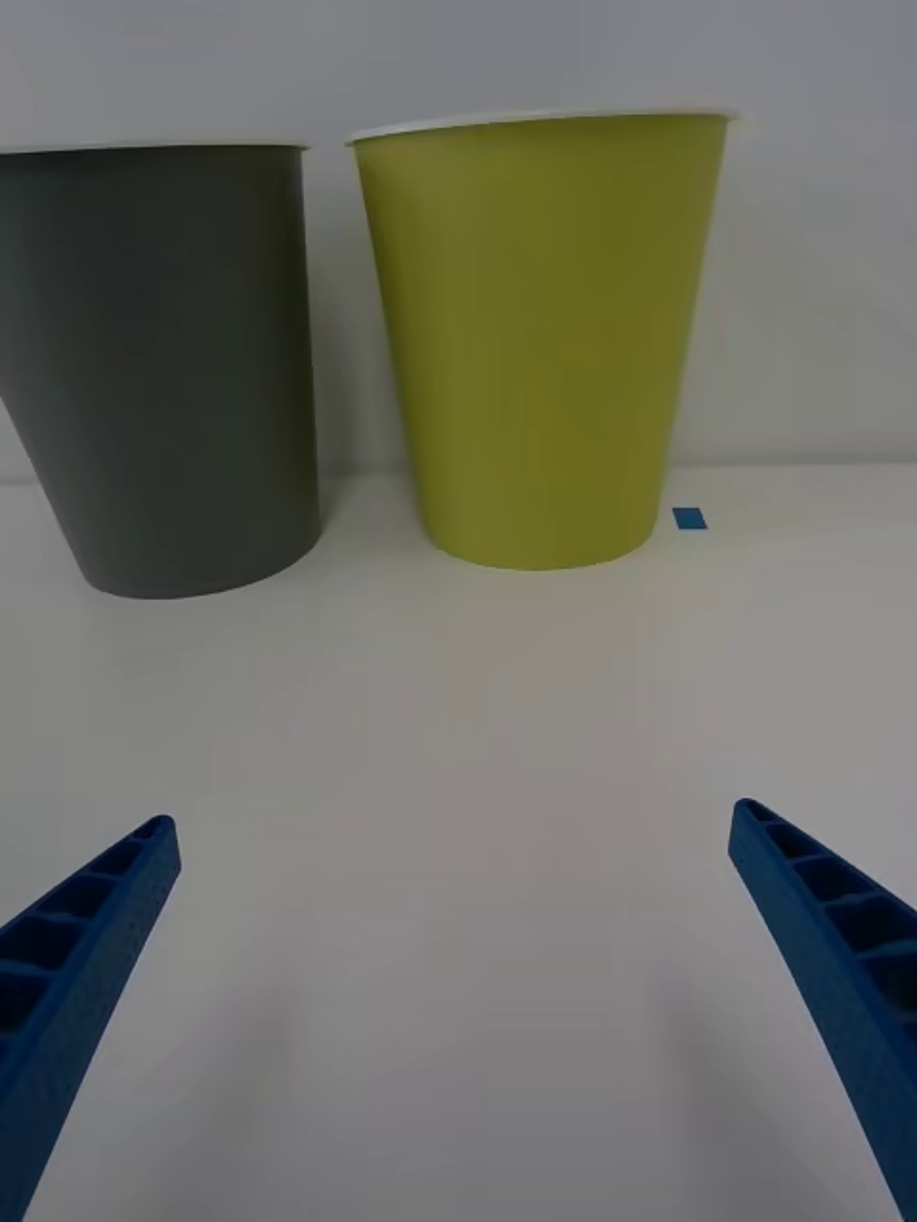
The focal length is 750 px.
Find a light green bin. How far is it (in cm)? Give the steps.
Pixel: (539, 319)
Endpoints: (541, 117), (554, 565)
Size in pixels = √((554 − 541)² + (565 − 117)²) = 448 px
Actual size ≈ 22.6 cm
Depth = focal length × actual size ÷ size in pixels = 750 × 22.6 ÷ 448 = 37.8 cm
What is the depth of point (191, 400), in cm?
38.7
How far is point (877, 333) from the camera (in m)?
0.54
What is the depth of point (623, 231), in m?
0.35
